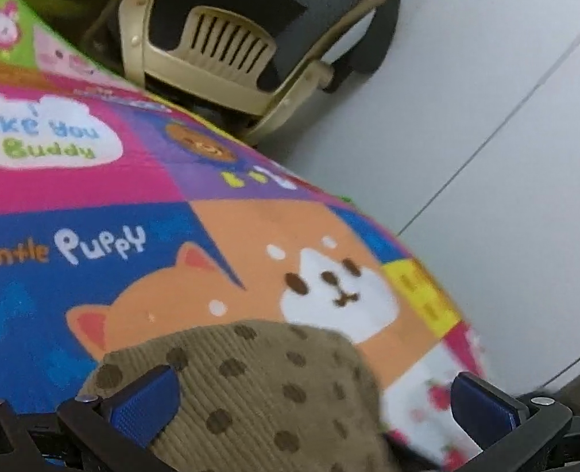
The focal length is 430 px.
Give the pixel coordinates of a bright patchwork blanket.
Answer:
(42, 168)

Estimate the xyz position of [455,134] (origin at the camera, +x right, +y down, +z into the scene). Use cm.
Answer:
(29.1, -18.5, 71.7)

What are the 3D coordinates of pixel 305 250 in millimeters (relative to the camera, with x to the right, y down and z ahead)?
(13, 12, 353)

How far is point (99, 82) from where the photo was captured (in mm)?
572

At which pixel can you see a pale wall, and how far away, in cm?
(571, 93), 54.7 cm

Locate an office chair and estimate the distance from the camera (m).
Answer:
(254, 7), 0.748 m

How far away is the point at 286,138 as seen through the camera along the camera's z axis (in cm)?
109.6

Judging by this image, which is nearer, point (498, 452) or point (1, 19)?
point (498, 452)

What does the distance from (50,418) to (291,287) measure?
229mm

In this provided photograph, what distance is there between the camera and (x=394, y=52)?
0.86m

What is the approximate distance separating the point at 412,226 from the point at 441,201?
2.98 inches

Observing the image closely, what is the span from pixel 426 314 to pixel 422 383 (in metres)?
0.11

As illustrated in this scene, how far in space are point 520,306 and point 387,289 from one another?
324mm

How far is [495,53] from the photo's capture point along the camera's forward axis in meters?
0.66

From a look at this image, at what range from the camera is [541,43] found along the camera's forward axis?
0.59 metres

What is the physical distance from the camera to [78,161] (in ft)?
0.88

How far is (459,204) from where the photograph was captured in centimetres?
69.4

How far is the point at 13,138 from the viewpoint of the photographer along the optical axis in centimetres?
24.0

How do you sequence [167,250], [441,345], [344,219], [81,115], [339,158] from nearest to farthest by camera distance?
[167,250]
[81,115]
[441,345]
[344,219]
[339,158]

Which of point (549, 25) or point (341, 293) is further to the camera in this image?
point (549, 25)
